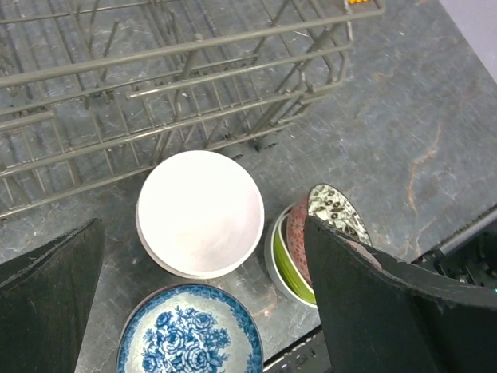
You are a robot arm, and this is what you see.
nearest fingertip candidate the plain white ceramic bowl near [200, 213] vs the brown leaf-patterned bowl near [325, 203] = the plain white ceramic bowl
